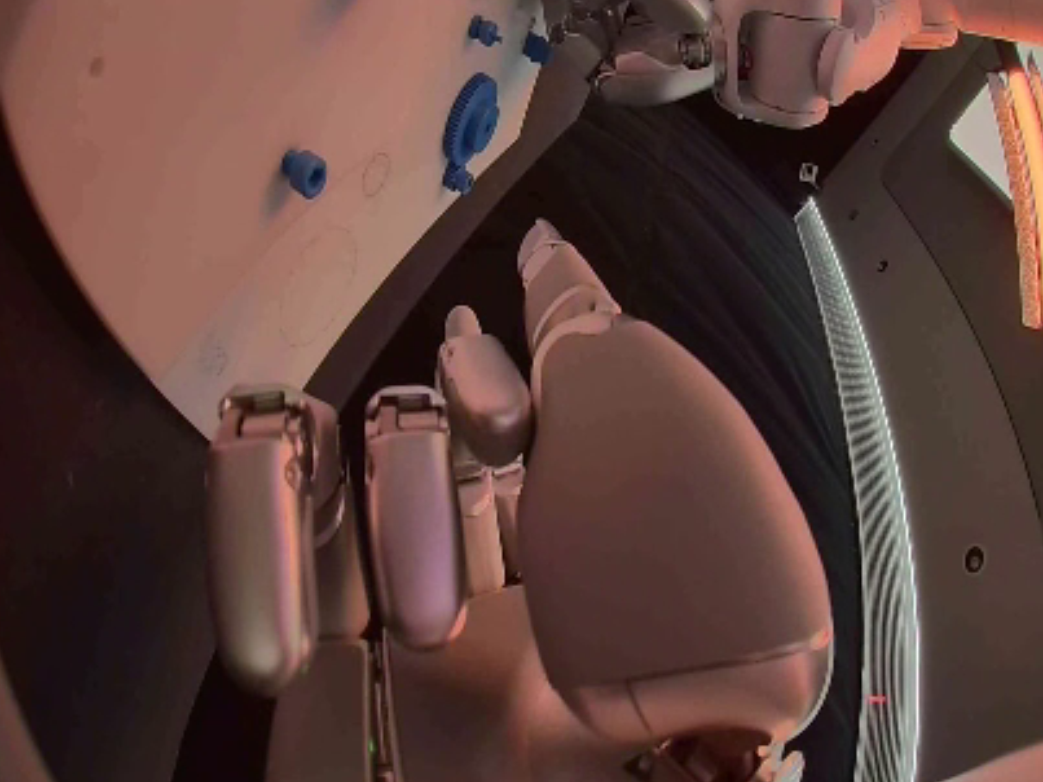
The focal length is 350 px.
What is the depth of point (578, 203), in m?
1.028
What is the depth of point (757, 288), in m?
1.460
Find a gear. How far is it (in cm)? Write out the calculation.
Position in the image: (477, 115)
Opposite edges: (444, 185), (491, 78)
Span in the image = sqrt((491 - 444)^2 + (185 - 78)^2) = 117 px
Physical span ≈ 7.9 cm
Distance from the camera = focal length * physical span / span in the image = 350 * 7.9 / 117 = 23.6 cm
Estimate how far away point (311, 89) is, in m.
0.093
